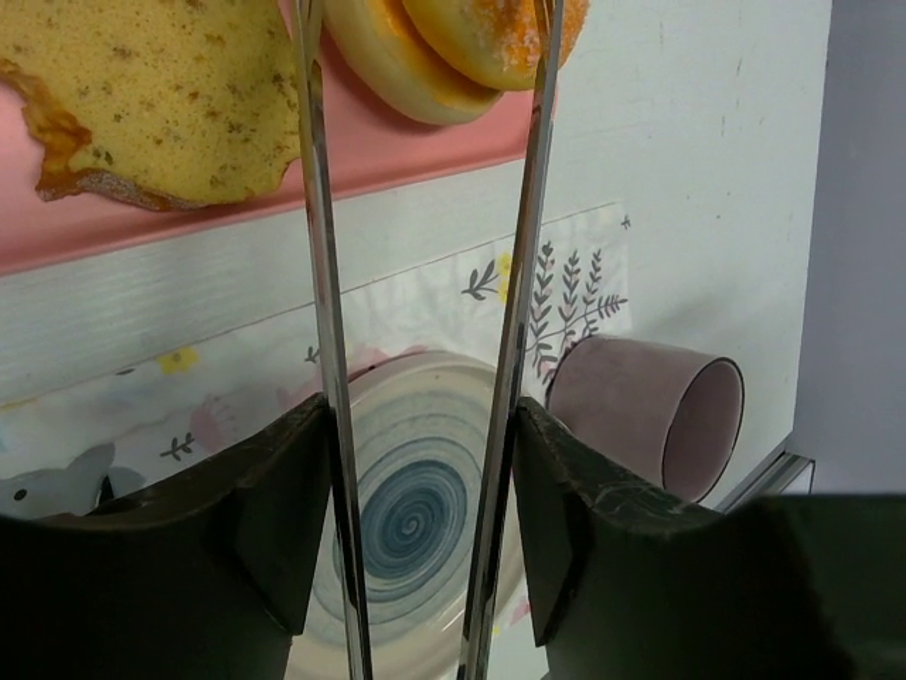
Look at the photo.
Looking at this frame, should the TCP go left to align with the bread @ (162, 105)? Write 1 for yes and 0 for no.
1

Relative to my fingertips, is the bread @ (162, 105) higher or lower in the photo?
In the photo, the bread @ (162, 105) appears higher than the fingertips.

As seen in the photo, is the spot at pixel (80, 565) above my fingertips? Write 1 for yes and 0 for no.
0.

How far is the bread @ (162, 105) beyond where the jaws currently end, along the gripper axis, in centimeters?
That'd be 8 centimeters.

